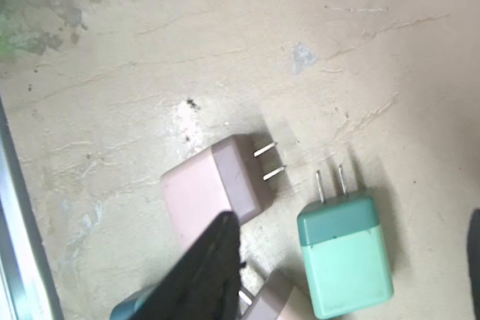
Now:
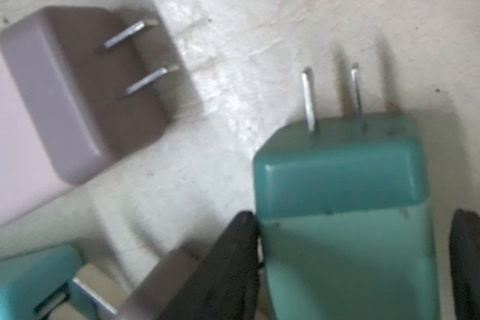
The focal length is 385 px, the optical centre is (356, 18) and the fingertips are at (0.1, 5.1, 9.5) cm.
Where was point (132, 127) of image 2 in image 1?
[264, 197]
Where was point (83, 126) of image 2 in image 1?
[249, 195]
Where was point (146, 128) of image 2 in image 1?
[267, 199]
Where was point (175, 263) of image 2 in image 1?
[276, 277]
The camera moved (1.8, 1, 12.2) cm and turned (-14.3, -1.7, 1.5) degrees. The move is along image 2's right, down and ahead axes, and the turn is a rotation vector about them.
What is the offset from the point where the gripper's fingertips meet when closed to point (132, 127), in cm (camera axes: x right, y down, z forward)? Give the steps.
Same point in image 1: (264, 197)
Lens distortion: small
With the camera's turn undone = (264, 197) rotated by (14.3, 1.7, -1.5) degrees = (286, 92)
Shift in x = 286 − 132 = 154 px
Pixels from centre = 286 − 356 = -70 px
Depth = (focal length × move right − pixels from centre × move ahead) / shift = (385 × 1.8 − (-70) × 12.2) / 154 = (693 − (-854)) / 154 = 1547 / 154 = 10.0 cm
Right of the camera ≈ -5.8 cm
Down from the camera ≈ 2.7 cm
From the fingertips = (right, down, depth) − fingertips = (-5.8, 2.7, 10.0) − (0.1, 5.1, 9.5) = (-5.9, -2.4, 0.5) cm
Would closing now pinch that exact spot? no
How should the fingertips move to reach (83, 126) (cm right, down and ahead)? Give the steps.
Same point in image 1: (249, 195)
Lens distortion: small
With the camera's turn undone = (249, 195) rotated by (14.3, 1.7, -1.5) degrees = (272, 90)
Shift in x = 272 − 83 = 189 px
Pixels from centre = 272 − 356 = -84 px
Depth = (focal length × move right − pixels from centre × move ahead) / shift = (385 × 1.8 − (-84) × 12.2) / 189 = (693 − (-1024.8)) / 189 = 1717.8 / 189 = 9.1 cm
Right of the camera ≈ -6.5 cm
Down from the camera ≈ 2.4 cm
From the fingertips = (right, down, depth) − fingertips = (-6.5, 2.4, 9.1) − (0.1, 5.1, 9.5) = (-6.6, -2.7, -0.4) cm
Would closing now pinch that exact spot? no
